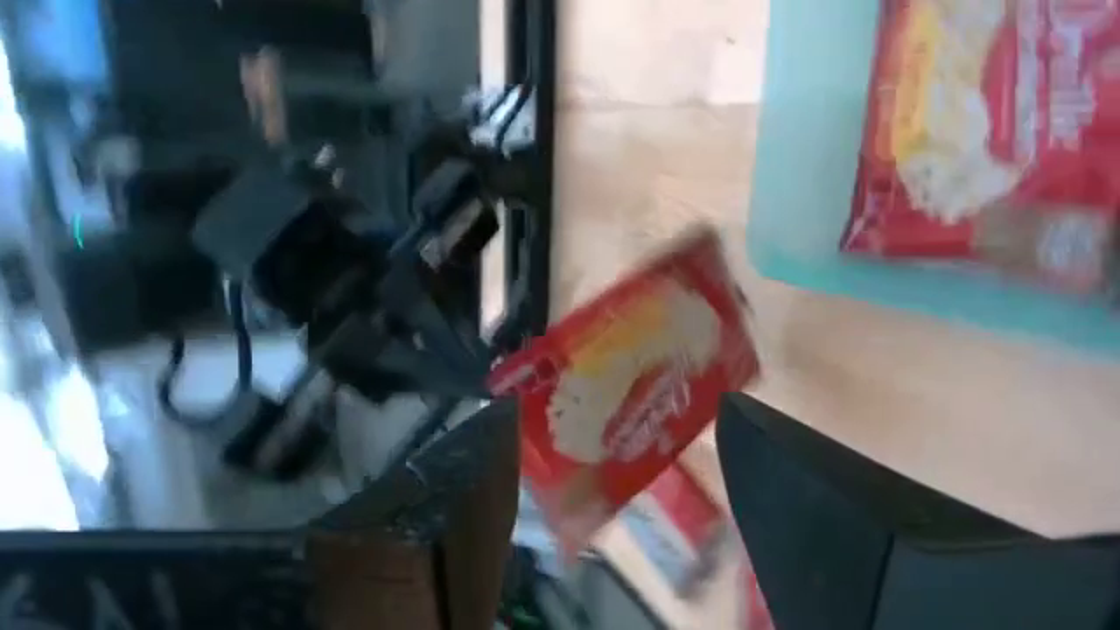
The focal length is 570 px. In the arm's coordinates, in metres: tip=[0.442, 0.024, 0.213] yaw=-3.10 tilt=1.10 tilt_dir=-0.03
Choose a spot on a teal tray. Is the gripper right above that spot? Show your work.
Teal tray: pixel (823, 32)
Going straight down, the gripper lands at: (1103, 297)
Offset right in the picture ~ -0.143 m
Offset up in the picture ~ 0.107 m
Picture right, in the arm's axes = (cos(yaw), sin(yaw)) = (cos(-3.10), sin(-3.10)) = (-0.999, -0.042)
Picture up, in the arm's axes = (-sin(yaw), cos(yaw)) = (0.042, -0.999)
Move = offset right * picture right + offset up * picture up = -0.143 * (-0.999, -0.042) + 0.107 * (0.042, -0.999) = (0.147, -0.101) m
New position = tip + move = (0.442, 0.024) + (0.147, -0.101) = (0.589, -0.077) m
Distance to move = sqrt(0.147**2 + (-0.101)**2) = 0.178 m
Lined up (within 0.02 m)? 0.178 >= 0.02, so no
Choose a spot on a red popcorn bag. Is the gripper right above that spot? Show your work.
Red popcorn bag: pixel (989, 156)
Going straight down, the gripper lands at: (1103, 297)
Offset right in the picture ~ -0.046 m
Offset up in the picture ~ 0.047 m
Picture right, in the arm's axes = (cos(yaw), sin(yaw)) = (cos(-3.10), sin(-3.10)) = (-0.999, -0.042)
Picture up, in the arm's axes = (-sin(yaw), cos(yaw)) = (0.042, -0.999)
Move = offset right * picture right + offset up * picture up = -0.046 * (-0.999, -0.042) + 0.047 * (0.042, -0.999) = (0.048, -0.045) m
New position = tip + move = (0.442, 0.024) + (0.048, -0.045) = (0.490, -0.021) m
Distance to move = sqrt(0.048**2 + (-0.045)**2) = 0.066 m
Lined up (within 0.02 m)? 0.066 >= 0.02, so no
